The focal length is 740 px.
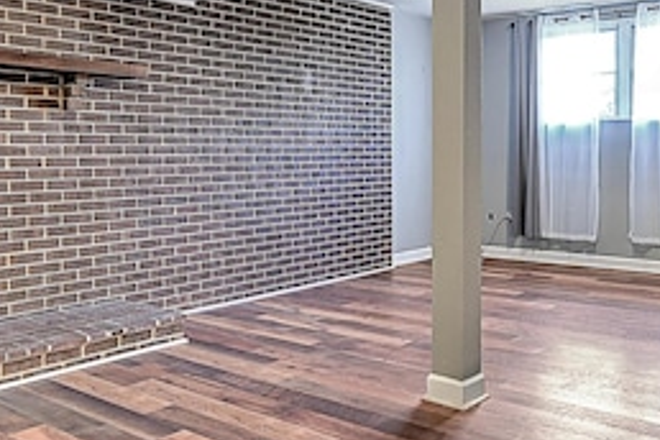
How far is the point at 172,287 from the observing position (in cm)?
485

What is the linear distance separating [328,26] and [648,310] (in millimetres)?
3140

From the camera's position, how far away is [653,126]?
6049 mm

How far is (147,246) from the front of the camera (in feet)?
15.4

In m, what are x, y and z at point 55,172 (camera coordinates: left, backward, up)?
(1.53, -4.20, 0.28)

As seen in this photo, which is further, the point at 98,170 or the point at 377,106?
the point at 377,106

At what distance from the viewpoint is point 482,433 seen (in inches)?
112

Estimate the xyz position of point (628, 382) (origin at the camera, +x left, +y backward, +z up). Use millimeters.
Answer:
(-1364, -3394, -728)

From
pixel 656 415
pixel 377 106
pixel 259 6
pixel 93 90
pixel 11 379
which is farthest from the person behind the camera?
pixel 377 106

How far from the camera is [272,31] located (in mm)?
5333

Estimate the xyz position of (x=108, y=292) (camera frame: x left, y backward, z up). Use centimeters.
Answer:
(130, -452, -41)

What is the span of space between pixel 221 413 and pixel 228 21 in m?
2.88

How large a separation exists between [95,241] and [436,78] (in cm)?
238

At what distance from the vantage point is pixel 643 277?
19.7 ft

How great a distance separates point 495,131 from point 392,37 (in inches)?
57.5

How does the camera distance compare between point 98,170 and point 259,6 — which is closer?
point 98,170

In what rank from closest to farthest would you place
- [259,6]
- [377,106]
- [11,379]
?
[11,379], [259,6], [377,106]

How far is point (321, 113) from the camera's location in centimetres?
578

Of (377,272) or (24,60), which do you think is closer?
(24,60)

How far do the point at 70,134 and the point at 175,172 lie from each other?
2.48 ft

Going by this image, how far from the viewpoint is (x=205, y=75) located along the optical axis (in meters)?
4.91

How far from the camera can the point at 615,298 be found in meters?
5.21

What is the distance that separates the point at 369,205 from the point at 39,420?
12.2 ft
